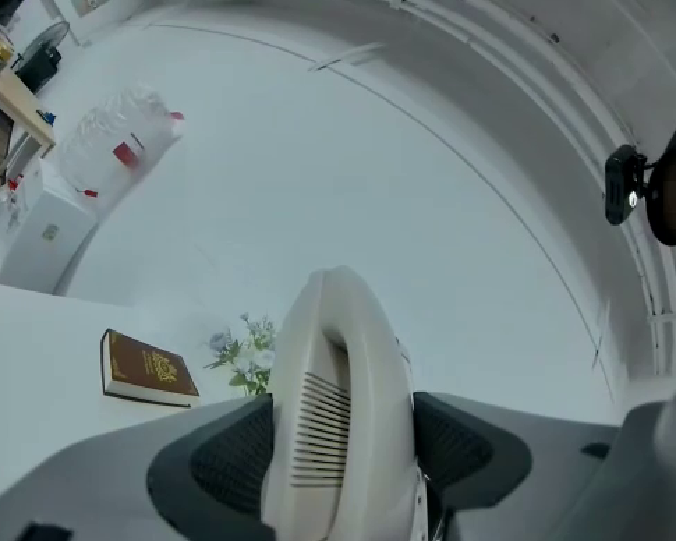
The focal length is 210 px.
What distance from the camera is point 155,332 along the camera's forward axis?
1.717ft

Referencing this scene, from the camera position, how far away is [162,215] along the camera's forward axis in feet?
2.038

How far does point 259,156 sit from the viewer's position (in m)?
0.727

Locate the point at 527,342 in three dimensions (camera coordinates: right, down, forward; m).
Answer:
(0.831, 0.300, 0.699)

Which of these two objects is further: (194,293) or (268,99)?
(268,99)

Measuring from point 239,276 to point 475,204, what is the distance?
986mm

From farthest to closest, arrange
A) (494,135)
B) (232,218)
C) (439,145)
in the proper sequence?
1. (494,135)
2. (439,145)
3. (232,218)

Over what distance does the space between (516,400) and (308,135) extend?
140.7 cm

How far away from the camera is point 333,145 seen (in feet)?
2.574

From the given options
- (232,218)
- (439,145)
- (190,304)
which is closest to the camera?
(190,304)

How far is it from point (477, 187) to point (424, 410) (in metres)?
1.095

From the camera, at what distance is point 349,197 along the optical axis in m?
0.729

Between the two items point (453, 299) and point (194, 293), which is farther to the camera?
point (453, 299)

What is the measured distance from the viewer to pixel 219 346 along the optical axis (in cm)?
37.9

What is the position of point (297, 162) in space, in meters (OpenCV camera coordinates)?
(-0.150, -0.404, 0.740)

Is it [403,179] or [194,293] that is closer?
[194,293]

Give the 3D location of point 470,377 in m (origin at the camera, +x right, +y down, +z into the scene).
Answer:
(0.480, 0.380, 0.628)

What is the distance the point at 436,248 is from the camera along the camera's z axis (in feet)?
2.392

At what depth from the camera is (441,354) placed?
632mm

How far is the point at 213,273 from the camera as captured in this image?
597 mm

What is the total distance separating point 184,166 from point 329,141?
0.578 metres

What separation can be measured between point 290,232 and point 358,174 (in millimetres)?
343

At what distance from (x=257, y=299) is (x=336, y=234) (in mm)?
320
